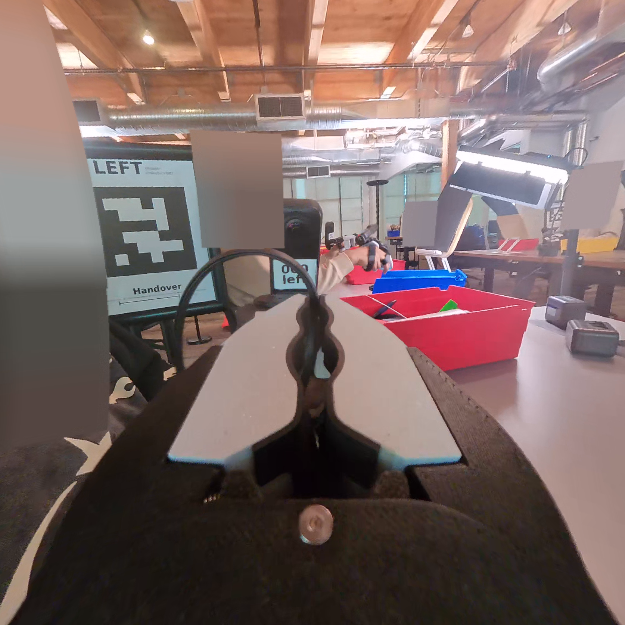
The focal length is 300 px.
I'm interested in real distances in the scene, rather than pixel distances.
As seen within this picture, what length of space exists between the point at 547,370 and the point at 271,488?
19.20 inches

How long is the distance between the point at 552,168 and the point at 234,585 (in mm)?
1005

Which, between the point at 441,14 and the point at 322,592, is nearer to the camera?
the point at 322,592

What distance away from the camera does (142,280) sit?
0.557 m

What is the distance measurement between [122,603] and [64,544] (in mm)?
18

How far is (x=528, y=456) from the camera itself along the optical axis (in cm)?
30.6

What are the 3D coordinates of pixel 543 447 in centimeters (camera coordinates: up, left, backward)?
(-14.5, -24.7, -31.7)

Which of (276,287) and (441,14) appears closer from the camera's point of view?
(276,287)

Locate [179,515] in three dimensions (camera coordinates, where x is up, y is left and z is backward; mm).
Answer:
(-35, 23, -51)

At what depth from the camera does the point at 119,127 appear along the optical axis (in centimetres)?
405.6

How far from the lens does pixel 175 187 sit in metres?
0.558

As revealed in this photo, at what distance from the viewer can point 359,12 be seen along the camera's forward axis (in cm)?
344.4

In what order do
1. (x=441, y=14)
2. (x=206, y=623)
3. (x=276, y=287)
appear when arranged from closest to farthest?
(x=206, y=623), (x=276, y=287), (x=441, y=14)

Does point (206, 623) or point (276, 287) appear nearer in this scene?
point (206, 623)

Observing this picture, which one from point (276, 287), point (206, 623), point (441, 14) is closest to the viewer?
point (206, 623)

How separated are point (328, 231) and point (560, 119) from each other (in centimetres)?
412.3

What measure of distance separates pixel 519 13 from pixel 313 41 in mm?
2394

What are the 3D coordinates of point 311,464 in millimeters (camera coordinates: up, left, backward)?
(-118, 1, -231)

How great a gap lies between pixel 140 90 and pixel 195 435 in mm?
5546

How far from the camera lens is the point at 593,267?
6.490 feet

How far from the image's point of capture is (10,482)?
0.611ft

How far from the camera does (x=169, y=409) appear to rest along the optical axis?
0.074m

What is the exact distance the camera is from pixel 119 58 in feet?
12.460
